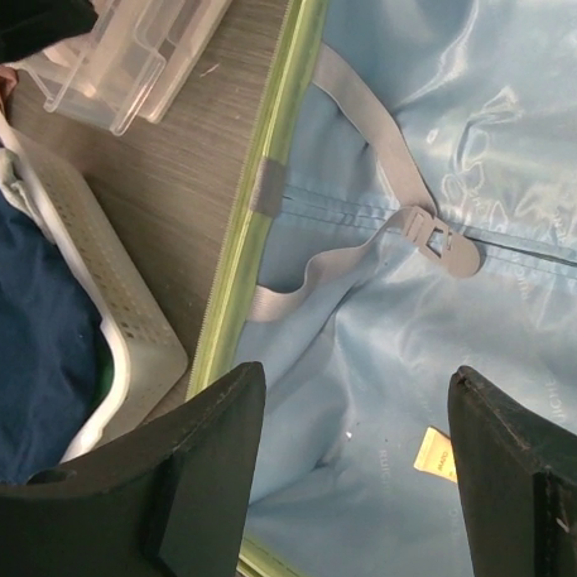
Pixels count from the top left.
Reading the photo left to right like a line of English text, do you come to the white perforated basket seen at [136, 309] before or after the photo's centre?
before

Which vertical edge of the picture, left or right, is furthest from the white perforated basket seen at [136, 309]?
right

